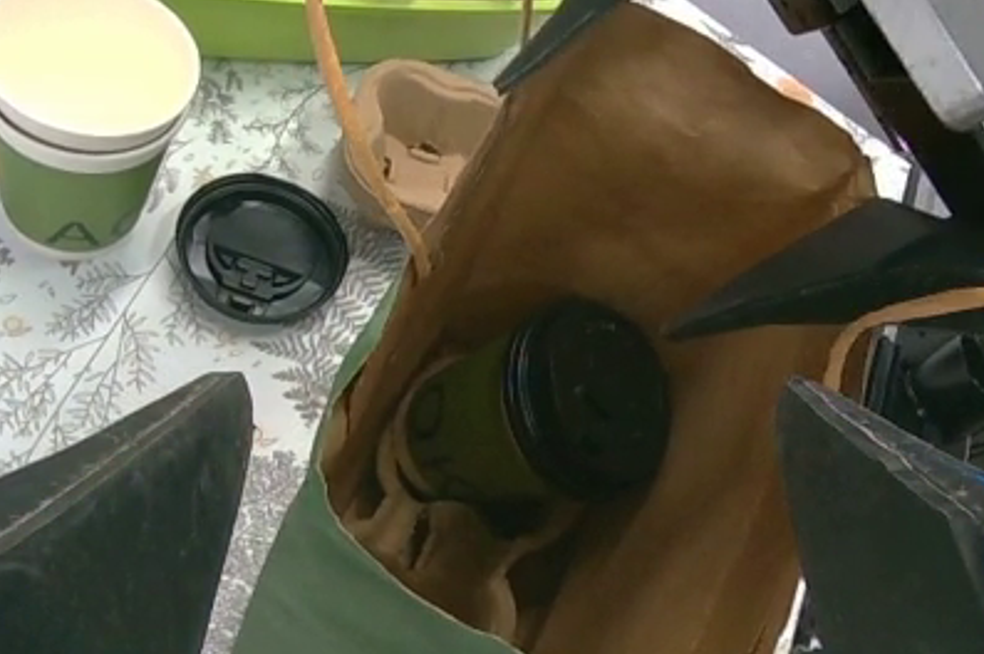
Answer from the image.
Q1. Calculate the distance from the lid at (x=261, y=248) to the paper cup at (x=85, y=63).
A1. 153 mm

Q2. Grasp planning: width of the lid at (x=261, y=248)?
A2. 90 mm

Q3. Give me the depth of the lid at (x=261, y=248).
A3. 535 mm

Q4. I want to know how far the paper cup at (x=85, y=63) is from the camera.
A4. 408 mm

